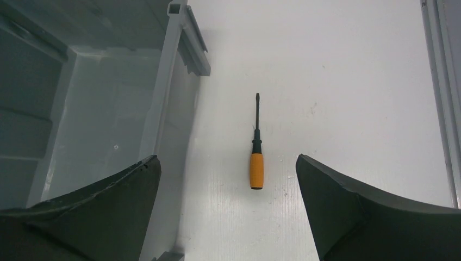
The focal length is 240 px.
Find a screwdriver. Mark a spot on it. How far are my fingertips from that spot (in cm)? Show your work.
Where the fingertips would meet: at (228, 160), depth ≈ 14.9 cm
Screwdriver: at (256, 162), depth ≈ 36.9 cm
Ahead = object depth − fingertip depth = 36.9 − 14.9 = 22.0 cm
Right of the fingertips ≈ 4.2 cm
Down from the fingertips ≈ 3.0 cm
Total distance = √(ahead² + right² + down²) = √(22.0² + 4.2² + 3.0²) = 22.6 cm
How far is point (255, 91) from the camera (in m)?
0.41
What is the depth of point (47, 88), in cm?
40.8
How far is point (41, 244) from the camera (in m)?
0.06
